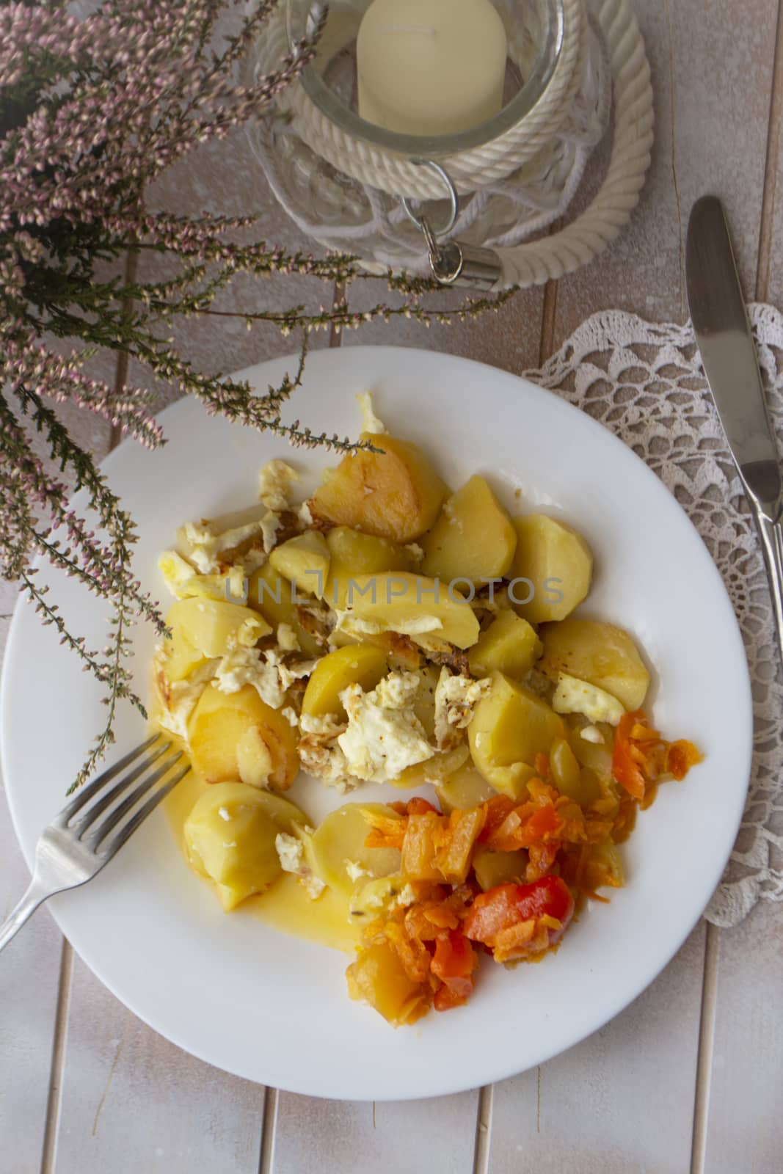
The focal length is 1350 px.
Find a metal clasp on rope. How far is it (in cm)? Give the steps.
Pixel: (453, 252)
Edge pixels: (411, 161), (478, 287)
Size in pixels = √((478 − 411)² + (287 − 161)²) = 143 px
Actual size ≈ 4.9 cm
Depth = focal length × actual size ÷ size in pixels = 1350 × 4.9 ÷ 143 = 46.3 cm
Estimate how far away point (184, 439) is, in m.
0.492
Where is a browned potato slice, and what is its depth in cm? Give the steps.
Pixel: (381, 491)
Edge pixels: (313, 496), (445, 486)
Size in pixels = √((445 − 313)² + (496 − 486)²) = 132 px
Actual size ≈ 4.7 cm
Depth = focal length × actual size ÷ size in pixels = 1350 × 4.7 ÷ 132 = 48.1 cm
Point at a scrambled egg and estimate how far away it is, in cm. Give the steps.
Pixel: (383, 729)
Edge pixels: (376, 782), (391, 673)
Size in pixels = √((391 − 376)² + (782 − 673)²) = 110 px
Actual size ≈ 3.9 cm
Depth = focal length × actual size ÷ size in pixels = 1350 × 3.9 ÷ 110 = 47.9 cm
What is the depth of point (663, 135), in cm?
51.7
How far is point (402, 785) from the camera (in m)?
0.492
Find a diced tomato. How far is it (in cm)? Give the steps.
Pixel: (519, 909)
Edge pixels: (463, 921), (572, 897)
Size in pixels = √((572 − 463)² + (921 − 897)²) = 112 px
Actual size ≈ 3.8 cm
Depth = focal length × actual size ÷ size in pixels = 1350 × 3.8 ÷ 112 = 45.8 cm
